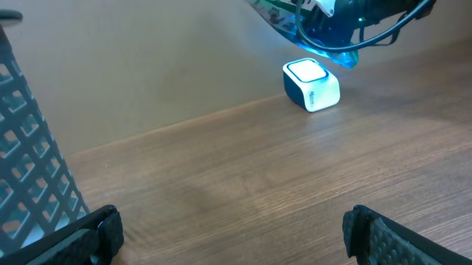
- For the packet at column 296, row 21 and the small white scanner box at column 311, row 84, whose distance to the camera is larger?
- the small white scanner box
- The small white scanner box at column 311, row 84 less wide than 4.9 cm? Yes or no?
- no
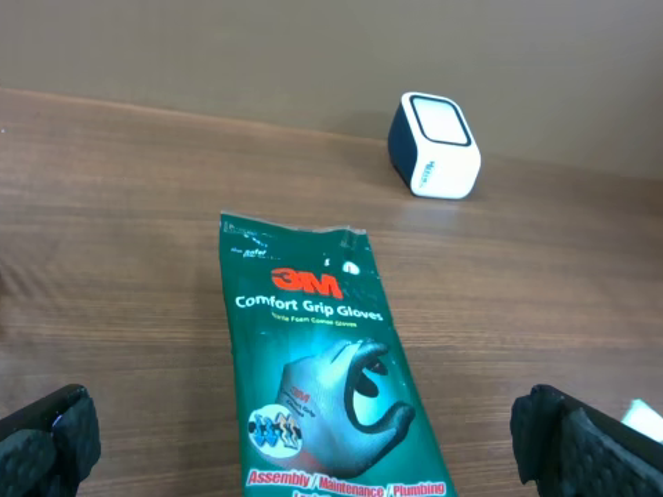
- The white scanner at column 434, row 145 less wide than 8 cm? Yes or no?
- no
